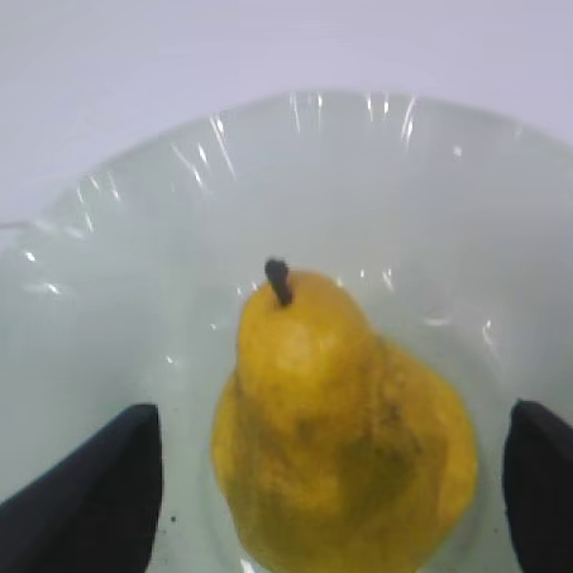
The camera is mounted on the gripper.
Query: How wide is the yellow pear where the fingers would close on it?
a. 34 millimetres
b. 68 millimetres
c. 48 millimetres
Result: b
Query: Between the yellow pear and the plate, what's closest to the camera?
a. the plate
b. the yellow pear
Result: b
